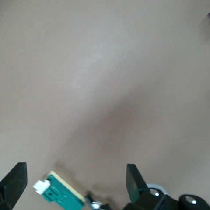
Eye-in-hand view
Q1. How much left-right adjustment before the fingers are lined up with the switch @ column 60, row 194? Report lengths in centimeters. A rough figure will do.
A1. left: 6 centimeters

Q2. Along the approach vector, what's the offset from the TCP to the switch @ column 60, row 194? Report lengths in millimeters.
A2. roughly 222 millimeters

